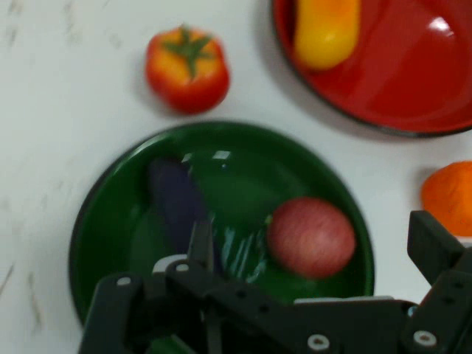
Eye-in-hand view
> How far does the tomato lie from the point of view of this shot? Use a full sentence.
The range from the camera to the tomato is 35.6 centimetres.
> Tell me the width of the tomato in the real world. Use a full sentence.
The width across the tomato works out to 6.5 centimetres.
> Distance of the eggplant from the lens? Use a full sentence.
The camera sees the eggplant at a depth of 32.5 centimetres.
